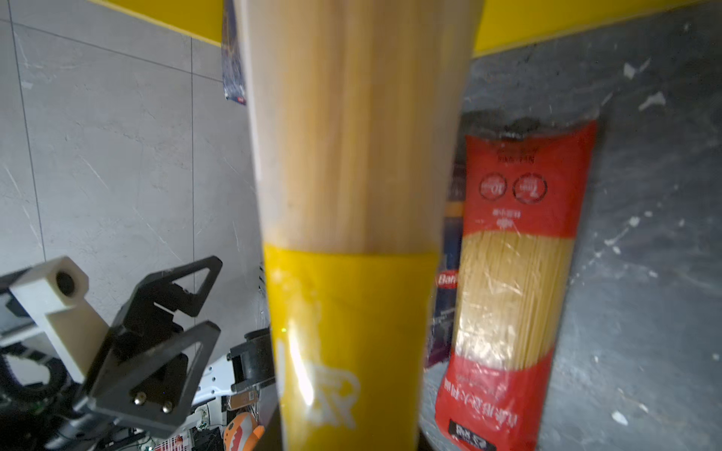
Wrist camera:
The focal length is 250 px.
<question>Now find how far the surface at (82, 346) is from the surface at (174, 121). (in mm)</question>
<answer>approx. 505 millimetres</answer>
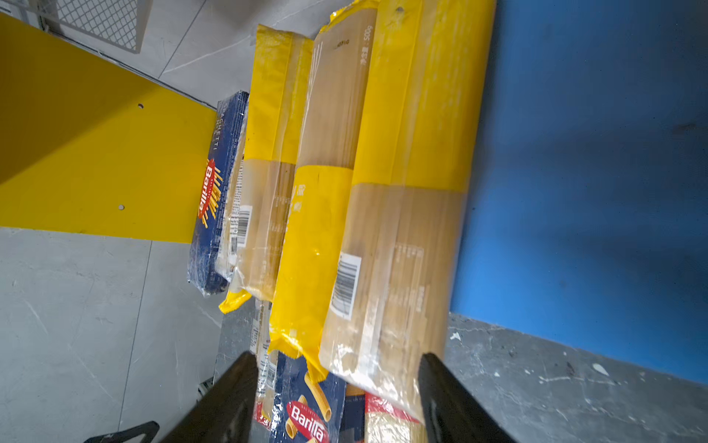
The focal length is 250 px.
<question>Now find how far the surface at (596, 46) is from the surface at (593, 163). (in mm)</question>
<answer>approx. 52 millimetres</answer>
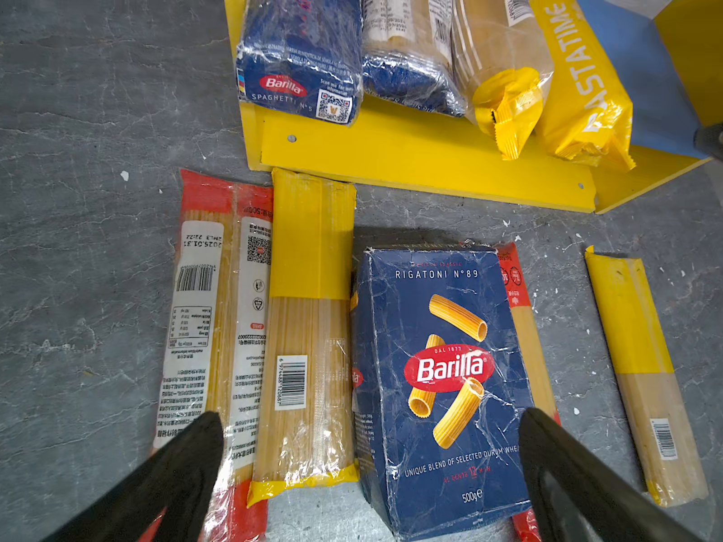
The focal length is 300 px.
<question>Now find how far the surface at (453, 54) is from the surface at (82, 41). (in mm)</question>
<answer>approx. 385 millimetres</answer>
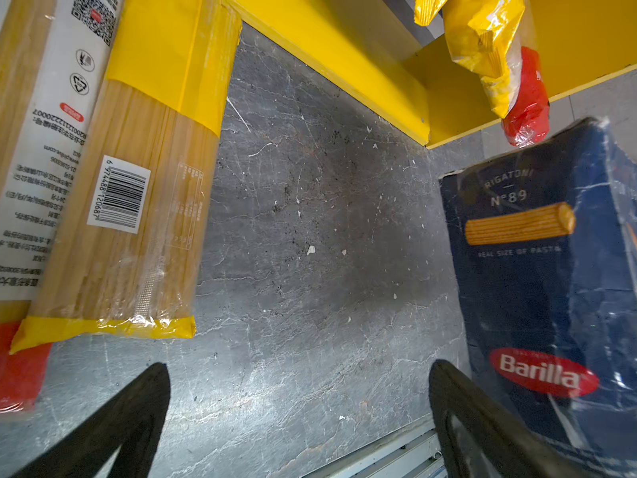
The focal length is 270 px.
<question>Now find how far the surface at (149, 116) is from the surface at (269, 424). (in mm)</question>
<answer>approx. 241 millimetres</answer>
